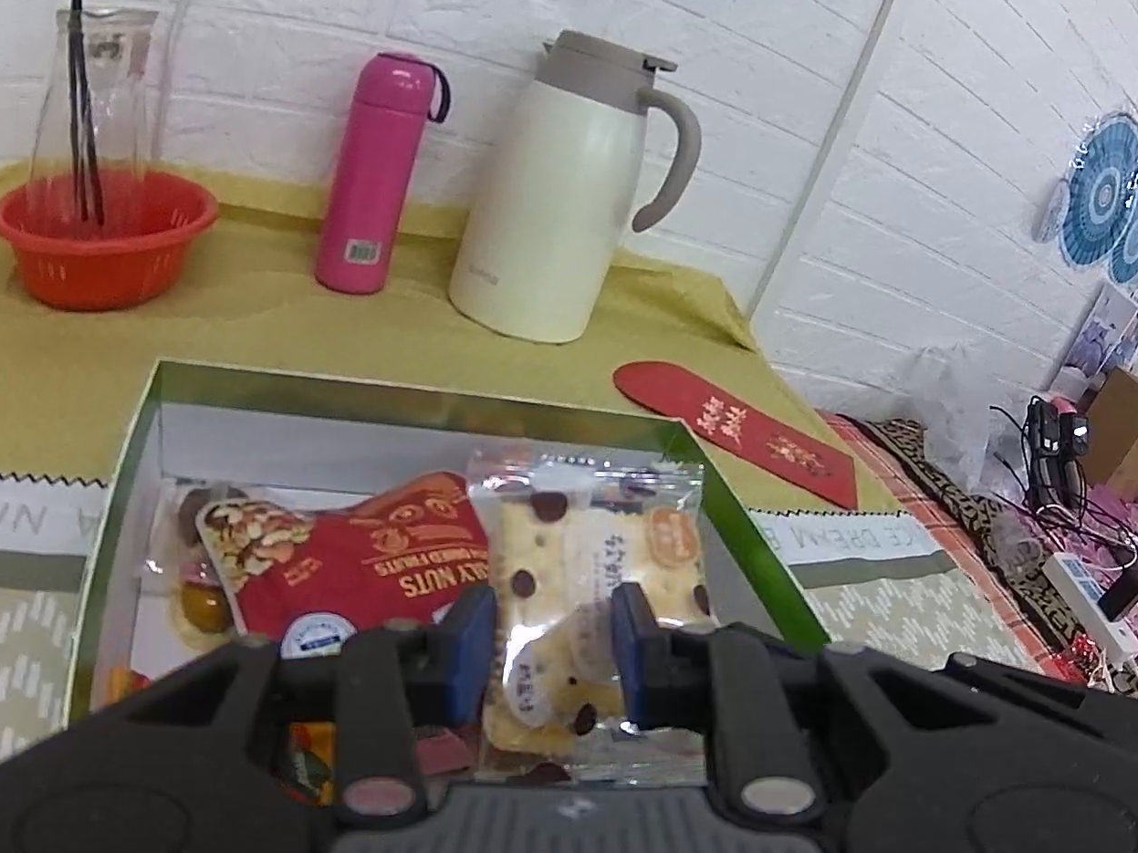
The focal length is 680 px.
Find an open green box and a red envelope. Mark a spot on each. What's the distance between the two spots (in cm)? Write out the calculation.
Open green box: pixel (753, 548), depth: about 31.7 cm
Red envelope: pixel (735, 434), depth: about 54.9 cm
Gap in the image plane: about 6.9 cm
Depth gap = 54.9 - 31.7 = 23.2 cm
Total distance = sqrt(gap in the image plane^2 + depth gap^2) = sqrt(6.9^2 + 23.2^2) = 24.2 cm
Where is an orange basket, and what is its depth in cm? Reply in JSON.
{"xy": [108, 249], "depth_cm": 34.0}
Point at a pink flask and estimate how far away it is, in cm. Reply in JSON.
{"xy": [379, 174], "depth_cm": 49.0}
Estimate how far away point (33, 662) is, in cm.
18.8
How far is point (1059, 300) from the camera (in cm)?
103.0
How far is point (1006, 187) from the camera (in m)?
0.823
